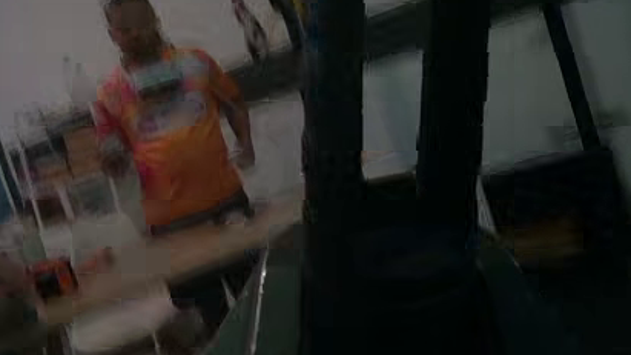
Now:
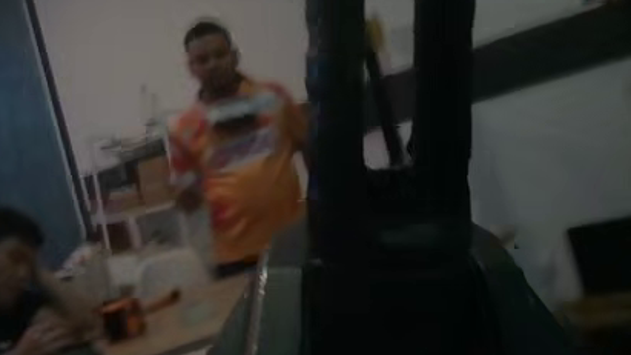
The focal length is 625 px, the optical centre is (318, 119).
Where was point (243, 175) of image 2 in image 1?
[170, 138]
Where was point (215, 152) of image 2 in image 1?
[142, 119]
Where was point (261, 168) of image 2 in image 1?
[189, 132]
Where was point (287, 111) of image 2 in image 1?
[213, 75]
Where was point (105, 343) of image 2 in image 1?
[38, 300]
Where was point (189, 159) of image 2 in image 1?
[116, 126]
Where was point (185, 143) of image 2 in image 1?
[111, 111]
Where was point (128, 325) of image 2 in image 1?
[61, 283]
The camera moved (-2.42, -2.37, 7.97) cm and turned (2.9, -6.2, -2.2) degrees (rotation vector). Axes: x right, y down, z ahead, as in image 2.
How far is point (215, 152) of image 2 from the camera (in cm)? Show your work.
Same point in image 1: (142, 119)
Lens distortion: small
Without the rotation = (142, 119) rotated by (-2.9, 6.2, 2.2) degrees = (212, 145)
Shift in y = 145 - 152 = -7 px, too small to triangulate
Depth ≈ 177.3 cm
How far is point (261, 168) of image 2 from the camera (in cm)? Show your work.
Same point in image 1: (189, 132)
Lens distortion: small
Without the rotation = (189, 132) rotated by (-2.9, 6.2, 2.2) degrees = (257, 160)
Shift in y = 160 - 168 = -8 px, too small to triangulate
Depth ≈ 177.5 cm
